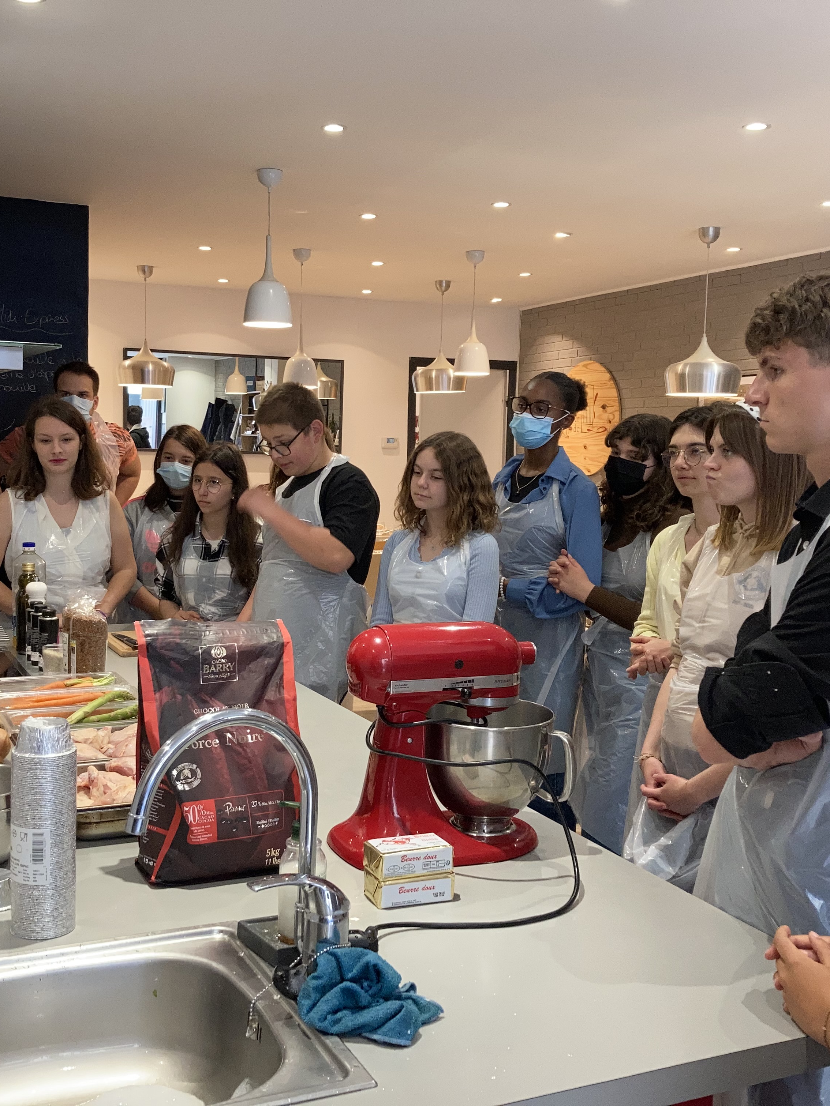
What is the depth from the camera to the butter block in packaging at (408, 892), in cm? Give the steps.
Edge pixels: (363, 891), (453, 890)
Physical size parallel to the image plane ≈ 11.9 cm
Size in pixels = √((453 - 363)² + (891 - 890)²) = 90 px
Focal length ≈ 1070 px
Depth = focal length × physical size / size in pixels = 1070 × 11.9 / 90 = 141.5 cm
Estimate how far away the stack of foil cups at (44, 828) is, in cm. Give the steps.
Edge pixels: (43, 718), (43, 939)
Physical size parallel to the image plane ≈ 26.3 cm
Size in pixels = 939 - 718 = 221 px
Depth = focal length × physical size / size in pixels = 1070 × 26.3 / 221 = 127.3 cm
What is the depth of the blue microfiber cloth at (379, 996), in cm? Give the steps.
Edge pixels: (318, 955), (439, 1017)
Physical size parallel to the image plane ≈ 14.4 cm
Size in pixels = √((439 - 318)² + (1017 - 955)²) = 136 px
Depth = focal length × physical size / size in pixels = 1070 × 14.4 / 136 = 113.3 cm
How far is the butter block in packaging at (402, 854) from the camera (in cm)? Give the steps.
Edge pixels: (363, 861), (453, 852)
Physical size parallel to the image plane ≈ 12.1 cm
Size in pixels = √((453 - 363)² + (861 - 852)²) = 90 px
Depth = focal length × physical size / size in pixels = 1070 × 12.1 / 90 = 143.9 cm
